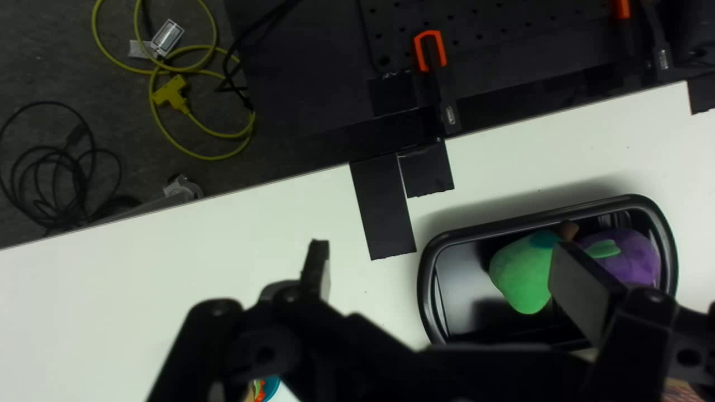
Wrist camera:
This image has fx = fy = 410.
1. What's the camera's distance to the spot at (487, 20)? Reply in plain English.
Estimated at 43.2 centimeters.
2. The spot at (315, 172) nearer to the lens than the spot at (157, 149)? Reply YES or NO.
YES
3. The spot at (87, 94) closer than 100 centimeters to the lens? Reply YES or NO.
NO
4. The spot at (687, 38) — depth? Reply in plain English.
41.5 centimeters from the camera.
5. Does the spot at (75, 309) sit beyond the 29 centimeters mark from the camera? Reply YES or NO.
YES
